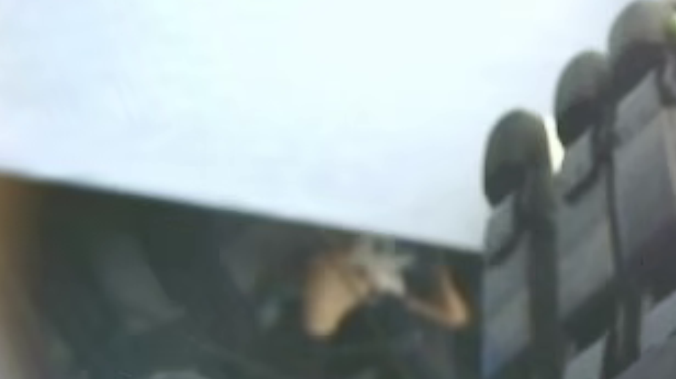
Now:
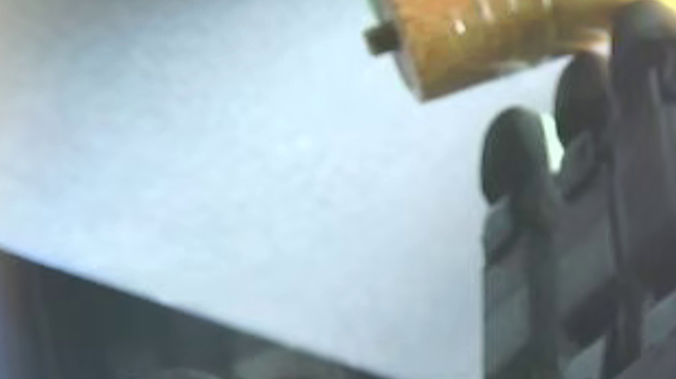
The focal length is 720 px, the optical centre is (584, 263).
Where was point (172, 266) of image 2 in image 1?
[41, 135]
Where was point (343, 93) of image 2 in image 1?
out of view
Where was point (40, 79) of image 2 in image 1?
out of view
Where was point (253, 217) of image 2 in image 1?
[108, 69]
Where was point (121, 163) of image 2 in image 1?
out of view
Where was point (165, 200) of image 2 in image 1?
out of view
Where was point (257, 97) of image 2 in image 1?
out of view
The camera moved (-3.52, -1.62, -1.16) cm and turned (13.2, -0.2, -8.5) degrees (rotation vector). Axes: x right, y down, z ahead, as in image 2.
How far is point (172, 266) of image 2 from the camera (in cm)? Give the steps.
In image 1: (41, 135)
Lens distortion: small
With the camera's turn undone = (41, 135) rotated by (-13.2, 0.2, 8.5) degrees = (71, 226)
Shift in x = 71 - 172 = -101 px
Pixels from centre = 71 - 584 = -513 px
Depth = (focal length * move right - pixels from centre * move ahead) / shift = (720 * (-3.52) - (-513) * (-1.16)) / (-101) = (-2534.4 - 595.08) / (-101) = -3129.48 / (-101) = 31.0 cm
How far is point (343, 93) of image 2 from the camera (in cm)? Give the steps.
In image 1: out of view, so can't triangulate
Estimated depth ≈ 26.1 cm
